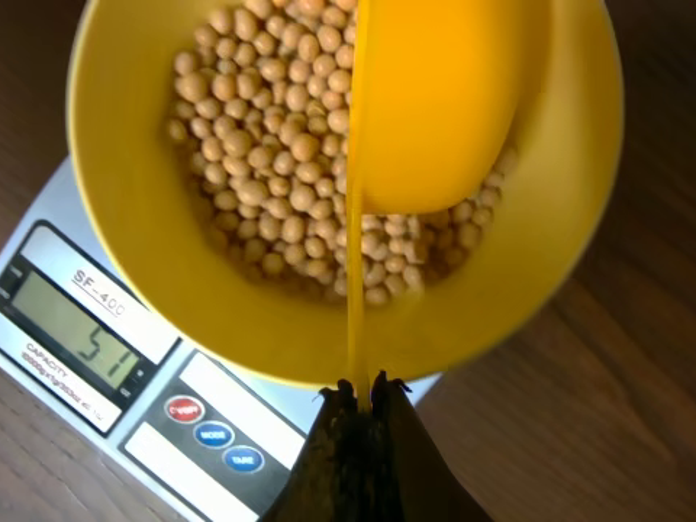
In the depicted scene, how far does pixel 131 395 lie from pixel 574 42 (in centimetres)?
17.9

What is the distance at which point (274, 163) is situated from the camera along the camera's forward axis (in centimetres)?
13.2

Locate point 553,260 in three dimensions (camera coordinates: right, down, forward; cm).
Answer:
(4.6, 0.0, 10.6)

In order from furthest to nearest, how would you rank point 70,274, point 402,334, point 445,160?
point 70,274 > point 402,334 > point 445,160

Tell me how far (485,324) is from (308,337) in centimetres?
4.4

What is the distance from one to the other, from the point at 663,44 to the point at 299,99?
5.69 inches

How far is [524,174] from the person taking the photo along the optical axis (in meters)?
0.127

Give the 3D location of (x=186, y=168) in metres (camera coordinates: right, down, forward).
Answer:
(-0.045, -0.026, 0.130)

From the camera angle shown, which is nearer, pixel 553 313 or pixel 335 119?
pixel 335 119

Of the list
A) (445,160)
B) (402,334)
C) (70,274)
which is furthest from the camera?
(70,274)

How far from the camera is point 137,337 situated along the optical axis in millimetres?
171

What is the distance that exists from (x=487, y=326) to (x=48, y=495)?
0.663 ft

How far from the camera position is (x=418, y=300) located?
0.134 metres

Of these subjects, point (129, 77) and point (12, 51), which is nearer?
point (129, 77)

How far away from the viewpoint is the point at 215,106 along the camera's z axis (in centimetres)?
12.7

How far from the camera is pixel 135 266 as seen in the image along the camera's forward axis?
107 mm

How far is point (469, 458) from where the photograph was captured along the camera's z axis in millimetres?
190

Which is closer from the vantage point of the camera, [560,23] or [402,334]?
[560,23]

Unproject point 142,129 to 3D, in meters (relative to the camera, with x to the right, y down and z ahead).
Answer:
(-0.052, -0.033, 0.119)

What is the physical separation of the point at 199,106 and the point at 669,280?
181mm

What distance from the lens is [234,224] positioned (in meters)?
0.135

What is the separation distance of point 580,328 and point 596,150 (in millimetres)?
104

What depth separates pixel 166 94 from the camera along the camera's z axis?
123 mm
